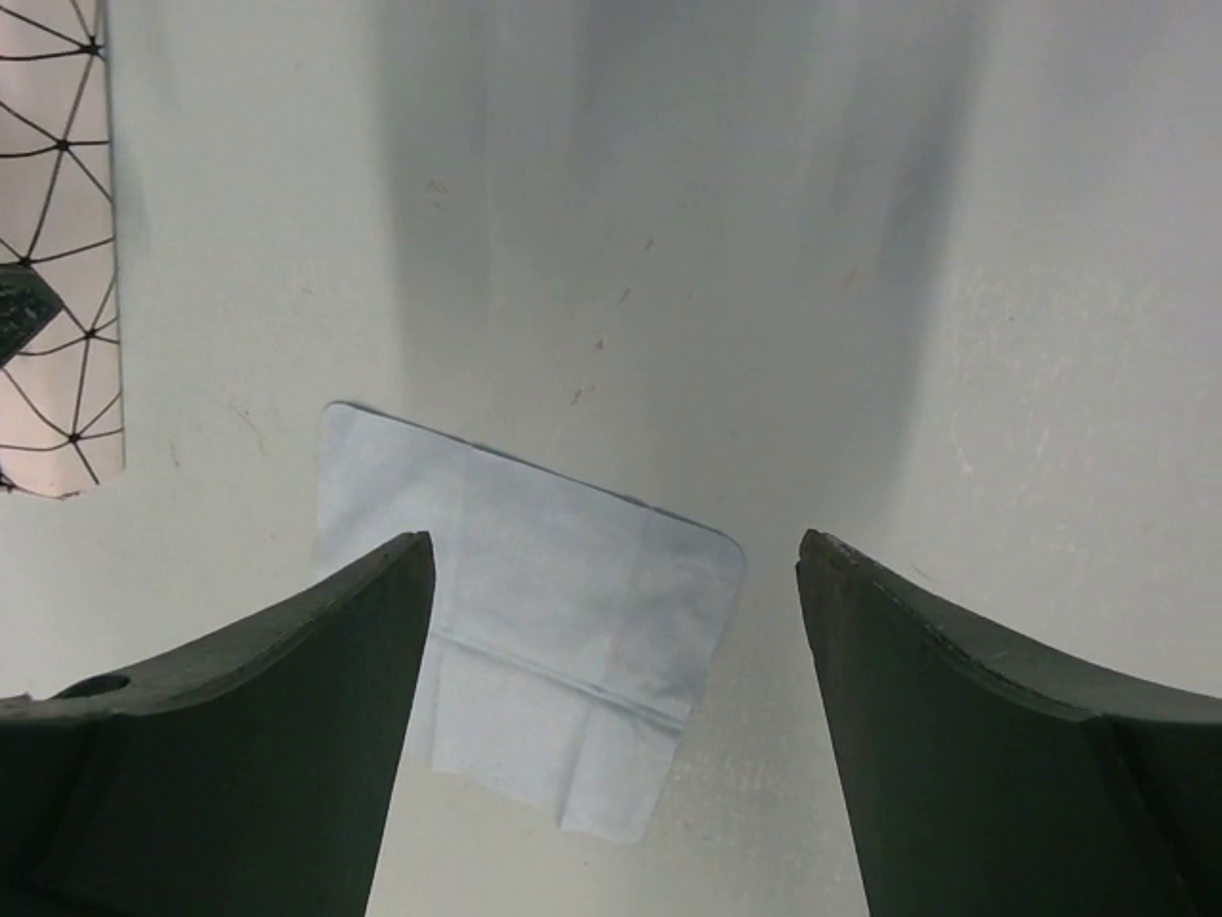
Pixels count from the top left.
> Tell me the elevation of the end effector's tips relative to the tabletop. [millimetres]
59
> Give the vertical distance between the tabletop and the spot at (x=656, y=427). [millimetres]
0
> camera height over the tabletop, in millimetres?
185
